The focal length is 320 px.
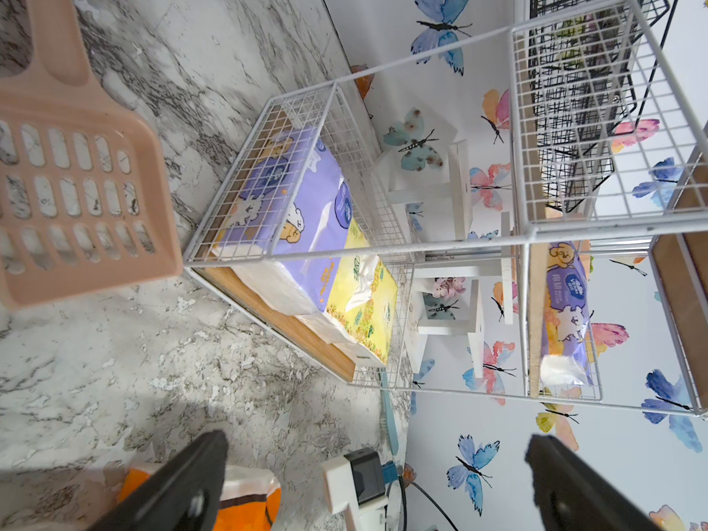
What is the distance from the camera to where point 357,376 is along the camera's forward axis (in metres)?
0.502

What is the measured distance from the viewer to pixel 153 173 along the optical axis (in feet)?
0.709

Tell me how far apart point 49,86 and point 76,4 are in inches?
2.65

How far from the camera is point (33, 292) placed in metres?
0.161

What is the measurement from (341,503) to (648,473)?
0.707m

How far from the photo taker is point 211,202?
27.5 cm

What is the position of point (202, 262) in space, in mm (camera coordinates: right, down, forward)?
(-107, -2, 238)

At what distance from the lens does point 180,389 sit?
245mm

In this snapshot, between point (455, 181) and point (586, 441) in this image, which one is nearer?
point (455, 181)

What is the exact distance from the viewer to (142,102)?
0.229 meters

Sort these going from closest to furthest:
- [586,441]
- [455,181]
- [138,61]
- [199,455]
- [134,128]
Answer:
[199,455]
[134,128]
[138,61]
[455,181]
[586,441]

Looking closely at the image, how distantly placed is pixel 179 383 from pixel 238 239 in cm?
10.8

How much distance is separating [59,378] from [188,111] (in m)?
0.186

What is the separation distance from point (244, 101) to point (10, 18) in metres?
0.155

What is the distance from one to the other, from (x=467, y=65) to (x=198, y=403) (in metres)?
0.567

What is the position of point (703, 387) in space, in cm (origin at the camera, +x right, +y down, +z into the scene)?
(35.8, 11.7, 30.0)

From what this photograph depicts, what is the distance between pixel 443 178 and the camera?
722 millimetres

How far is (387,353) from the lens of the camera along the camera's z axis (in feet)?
1.447

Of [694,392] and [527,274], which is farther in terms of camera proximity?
[694,392]

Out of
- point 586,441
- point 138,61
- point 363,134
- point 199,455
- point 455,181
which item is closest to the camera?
point 199,455

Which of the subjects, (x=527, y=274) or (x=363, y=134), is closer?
(x=527, y=274)

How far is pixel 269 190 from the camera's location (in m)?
0.259

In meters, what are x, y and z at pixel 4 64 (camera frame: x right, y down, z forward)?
(-0.170, -0.092, 0.171)
